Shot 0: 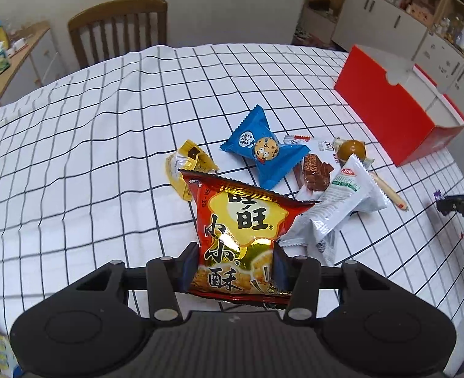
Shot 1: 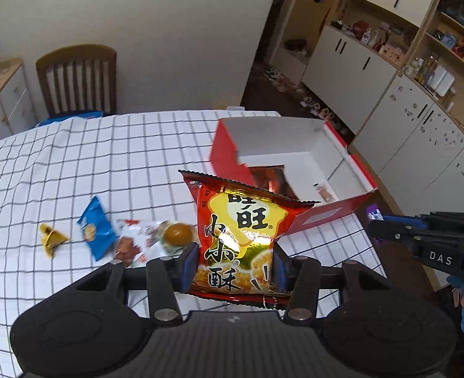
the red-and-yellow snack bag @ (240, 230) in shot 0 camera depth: 5.5 in
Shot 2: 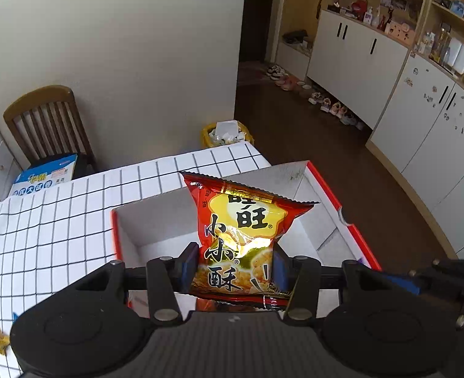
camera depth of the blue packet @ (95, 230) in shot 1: 11.2 in
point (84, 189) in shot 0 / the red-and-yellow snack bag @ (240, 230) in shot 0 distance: 8.0 in
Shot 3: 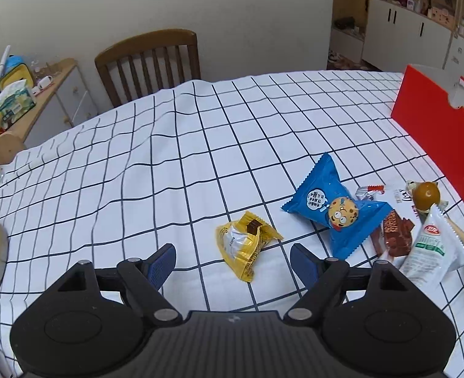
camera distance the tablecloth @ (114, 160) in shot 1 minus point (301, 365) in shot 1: 15.1 in
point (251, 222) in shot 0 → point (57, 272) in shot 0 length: 8.3 in
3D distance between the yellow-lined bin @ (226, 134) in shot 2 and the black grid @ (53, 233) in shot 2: 39.3 in
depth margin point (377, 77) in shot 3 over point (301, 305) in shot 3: 14.2 in
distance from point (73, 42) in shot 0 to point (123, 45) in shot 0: 9.6 in
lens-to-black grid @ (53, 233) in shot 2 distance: 12.7 in
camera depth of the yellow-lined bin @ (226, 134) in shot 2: 47.1 in
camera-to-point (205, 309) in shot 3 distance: 6.6 in
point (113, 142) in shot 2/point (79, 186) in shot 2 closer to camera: point (79, 186) in shot 2
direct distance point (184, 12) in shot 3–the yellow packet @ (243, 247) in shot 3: 39.1 in
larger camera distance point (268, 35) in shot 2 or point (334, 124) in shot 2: point (268, 35) in shot 2
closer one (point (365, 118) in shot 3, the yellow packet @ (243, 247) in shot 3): the yellow packet @ (243, 247) in shot 3
